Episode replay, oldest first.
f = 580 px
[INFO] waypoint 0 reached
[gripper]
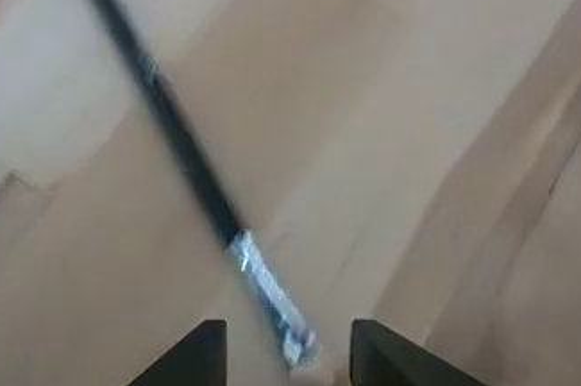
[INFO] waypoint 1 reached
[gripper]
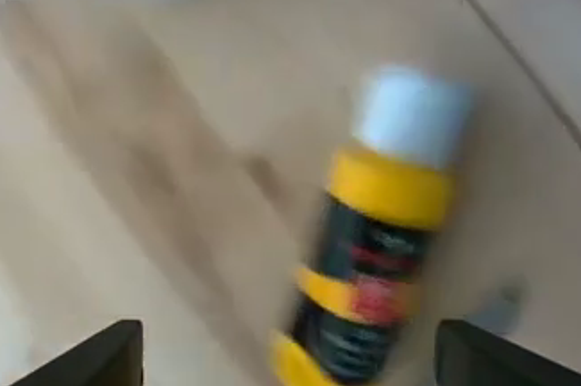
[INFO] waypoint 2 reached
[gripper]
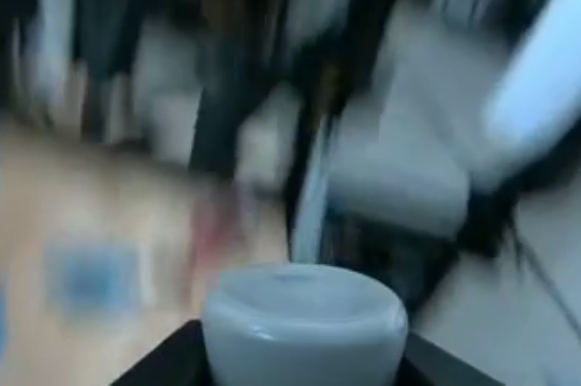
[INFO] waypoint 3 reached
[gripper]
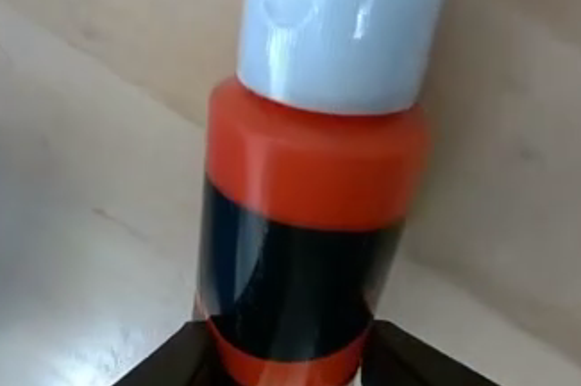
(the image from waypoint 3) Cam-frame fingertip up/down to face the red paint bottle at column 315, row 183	Up
